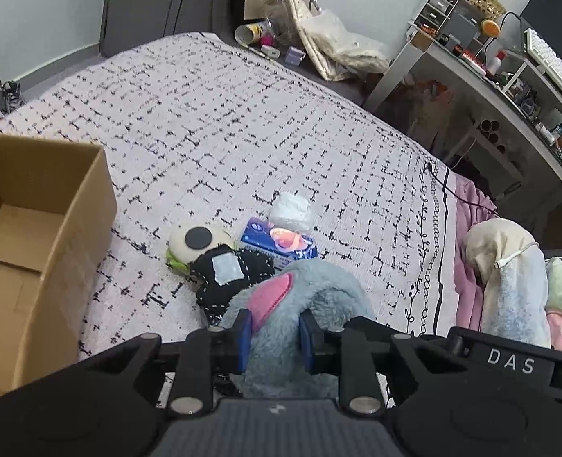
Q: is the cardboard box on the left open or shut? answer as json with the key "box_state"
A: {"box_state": "open"}
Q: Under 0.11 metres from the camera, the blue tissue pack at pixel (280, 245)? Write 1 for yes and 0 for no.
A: 0
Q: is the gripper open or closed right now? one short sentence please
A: it's partly open, with its fingers apart around something fluffy.
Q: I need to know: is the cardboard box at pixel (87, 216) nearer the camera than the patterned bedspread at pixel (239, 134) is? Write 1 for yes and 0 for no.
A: 1
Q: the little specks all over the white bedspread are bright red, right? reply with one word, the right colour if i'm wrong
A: black
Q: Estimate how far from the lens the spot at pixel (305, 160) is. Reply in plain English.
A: It's about 0.43 metres away.
